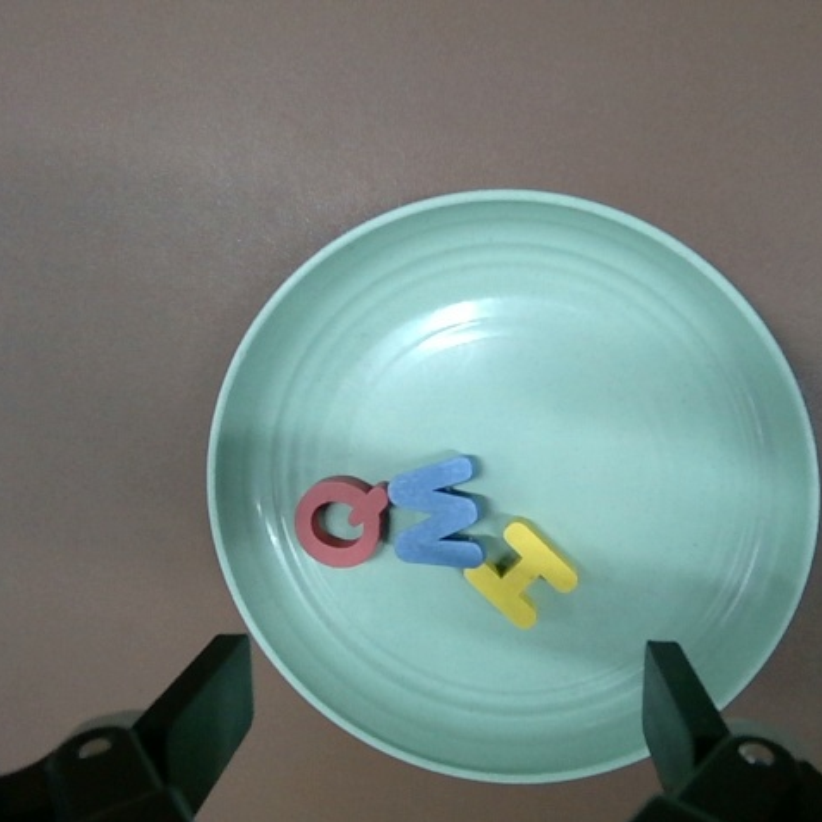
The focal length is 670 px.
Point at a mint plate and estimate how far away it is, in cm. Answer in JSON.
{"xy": [624, 431], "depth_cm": 23.1}
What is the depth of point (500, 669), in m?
0.250
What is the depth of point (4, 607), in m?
0.274
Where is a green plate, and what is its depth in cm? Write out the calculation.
Pixel: (691, 345)
Edge pixels: (262, 647), (760, 322)
Apparent size = √((760 − 262)² + (647 − 322)²) = 595 px
Actual size ≈ 19.8 cm
Distance from the camera = focal length × actual size / apparent size = 670 × 19.8 / 595 = 22.3 cm
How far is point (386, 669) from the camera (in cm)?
25.0
